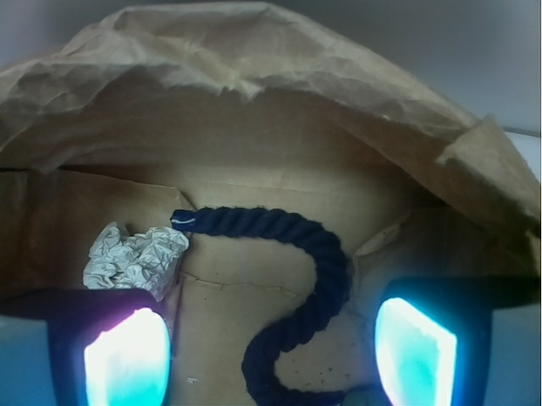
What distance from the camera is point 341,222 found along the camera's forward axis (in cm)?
16.0

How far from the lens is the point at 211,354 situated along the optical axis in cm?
17.0

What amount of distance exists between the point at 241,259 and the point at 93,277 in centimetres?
8.1

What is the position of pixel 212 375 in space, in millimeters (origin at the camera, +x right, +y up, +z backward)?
(-28, -105, -169)

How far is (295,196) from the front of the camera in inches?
6.38

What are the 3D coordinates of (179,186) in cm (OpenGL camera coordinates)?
(-4.7, 1.2, -16.8)

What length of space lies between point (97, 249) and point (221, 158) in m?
0.08

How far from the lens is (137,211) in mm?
170

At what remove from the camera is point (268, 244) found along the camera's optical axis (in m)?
0.17

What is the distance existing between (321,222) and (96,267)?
12.2 centimetres

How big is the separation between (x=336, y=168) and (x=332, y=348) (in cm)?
10.6

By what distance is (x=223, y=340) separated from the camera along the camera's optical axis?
0.556ft

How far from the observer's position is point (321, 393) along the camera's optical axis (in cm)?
16.2

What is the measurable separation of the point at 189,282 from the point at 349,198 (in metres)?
0.11

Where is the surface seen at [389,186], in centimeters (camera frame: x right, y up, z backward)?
(7.6, 1.2, -15.8)

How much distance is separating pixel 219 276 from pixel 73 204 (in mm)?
105

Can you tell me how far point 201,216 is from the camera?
0.16 metres

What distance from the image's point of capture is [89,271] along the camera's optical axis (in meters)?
0.14
